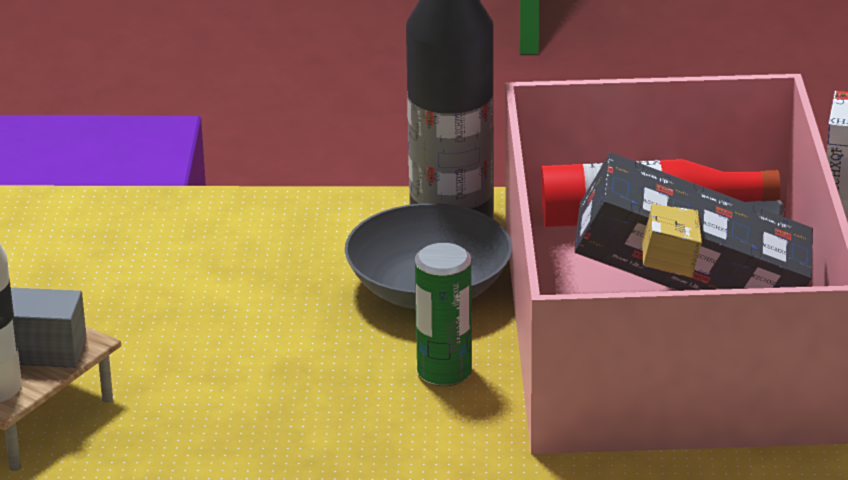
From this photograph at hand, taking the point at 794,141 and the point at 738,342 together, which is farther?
the point at 794,141

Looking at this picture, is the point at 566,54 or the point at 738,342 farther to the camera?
the point at 566,54

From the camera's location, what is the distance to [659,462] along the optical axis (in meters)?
2.471

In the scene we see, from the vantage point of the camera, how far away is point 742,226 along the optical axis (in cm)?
253.5

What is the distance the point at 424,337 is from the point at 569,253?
0.274 meters

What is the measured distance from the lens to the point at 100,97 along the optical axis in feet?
15.859

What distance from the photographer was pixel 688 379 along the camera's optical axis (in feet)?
8.024

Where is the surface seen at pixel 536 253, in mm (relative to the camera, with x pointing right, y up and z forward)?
(116, -14, 2770)

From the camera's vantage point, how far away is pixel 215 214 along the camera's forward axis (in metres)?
2.850

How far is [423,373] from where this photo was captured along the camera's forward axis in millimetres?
2576

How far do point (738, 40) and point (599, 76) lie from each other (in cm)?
29.4

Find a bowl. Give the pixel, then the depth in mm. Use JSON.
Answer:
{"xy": [415, 228], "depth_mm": 2767}

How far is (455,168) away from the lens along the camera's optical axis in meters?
2.745

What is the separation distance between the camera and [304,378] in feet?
8.506

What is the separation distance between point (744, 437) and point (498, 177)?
212.0 cm

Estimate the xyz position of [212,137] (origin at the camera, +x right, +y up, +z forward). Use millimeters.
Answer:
(-369, 179, 4706)

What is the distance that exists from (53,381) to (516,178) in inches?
18.88

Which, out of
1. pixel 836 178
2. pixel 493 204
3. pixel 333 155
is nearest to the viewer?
pixel 836 178
